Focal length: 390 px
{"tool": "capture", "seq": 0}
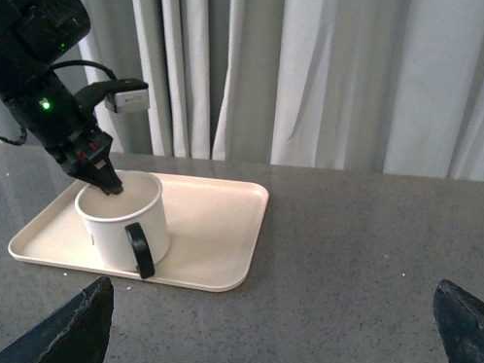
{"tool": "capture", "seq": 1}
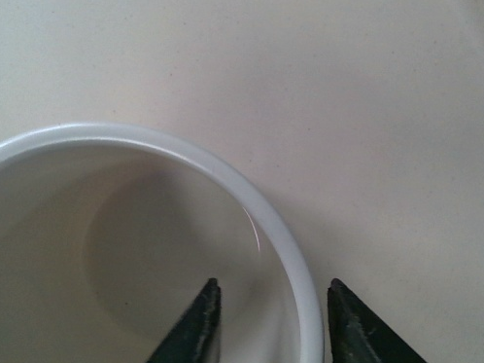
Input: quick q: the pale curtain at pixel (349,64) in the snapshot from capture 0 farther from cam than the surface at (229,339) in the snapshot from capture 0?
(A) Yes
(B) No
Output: A
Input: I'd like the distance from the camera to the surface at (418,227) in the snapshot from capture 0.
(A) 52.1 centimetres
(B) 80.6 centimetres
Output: A
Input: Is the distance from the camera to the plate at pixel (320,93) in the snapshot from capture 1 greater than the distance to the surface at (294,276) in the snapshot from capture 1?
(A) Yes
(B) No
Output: A
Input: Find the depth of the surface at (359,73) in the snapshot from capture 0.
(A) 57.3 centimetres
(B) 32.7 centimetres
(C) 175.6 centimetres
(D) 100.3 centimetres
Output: A
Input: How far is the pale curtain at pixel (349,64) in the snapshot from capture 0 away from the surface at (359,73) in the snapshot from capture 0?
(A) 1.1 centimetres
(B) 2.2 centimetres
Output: B
